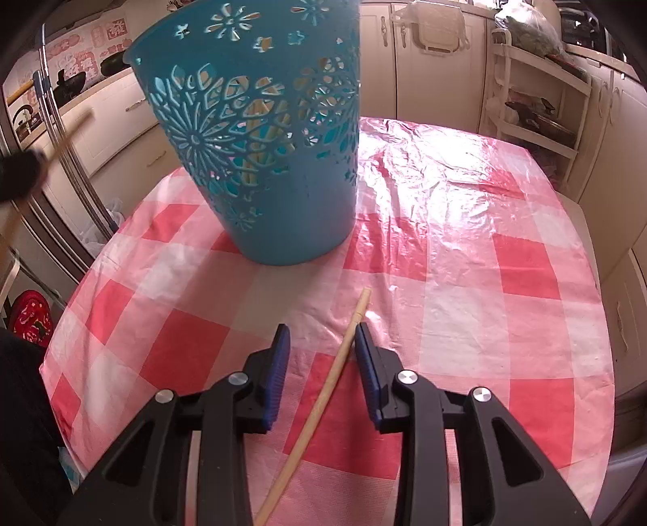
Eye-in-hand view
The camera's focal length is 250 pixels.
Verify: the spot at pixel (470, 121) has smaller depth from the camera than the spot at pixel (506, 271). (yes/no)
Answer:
No
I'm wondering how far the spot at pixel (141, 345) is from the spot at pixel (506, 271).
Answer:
The spot at pixel (506, 271) and the spot at pixel (141, 345) are 26.0 centimetres apart.
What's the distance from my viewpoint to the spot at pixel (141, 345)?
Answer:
The distance from the camera to the spot at pixel (141, 345) comes out to 13.6 centimetres.
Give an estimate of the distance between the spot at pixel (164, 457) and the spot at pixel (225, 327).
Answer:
The distance separating the spot at pixel (164, 457) and the spot at pixel (225, 327) is roughly 10.1 centimetres.
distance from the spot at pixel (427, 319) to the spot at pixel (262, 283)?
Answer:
The real-world distance between the spot at pixel (427, 319) and the spot at pixel (262, 283) is approximately 10.4 centimetres.
